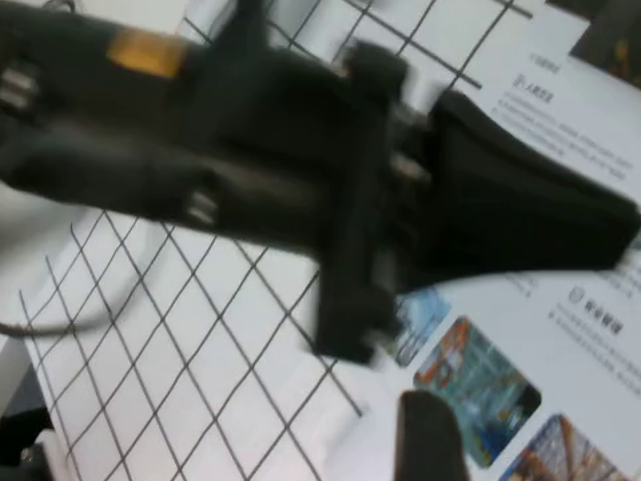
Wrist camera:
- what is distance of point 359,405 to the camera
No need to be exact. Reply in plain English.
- It's roughly 41 centimetres from the lens.
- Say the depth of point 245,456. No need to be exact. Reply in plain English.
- Roughly 46 centimetres.
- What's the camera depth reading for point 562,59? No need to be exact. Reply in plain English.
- Maybe 38 centimetres.
